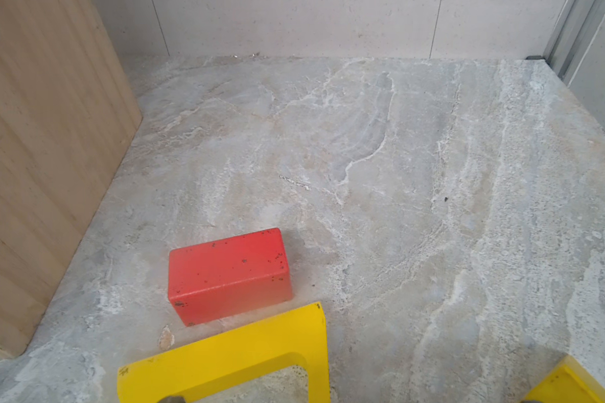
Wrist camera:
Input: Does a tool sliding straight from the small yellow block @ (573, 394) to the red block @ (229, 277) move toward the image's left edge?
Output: yes
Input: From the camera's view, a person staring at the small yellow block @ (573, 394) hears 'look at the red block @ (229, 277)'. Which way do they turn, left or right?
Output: left
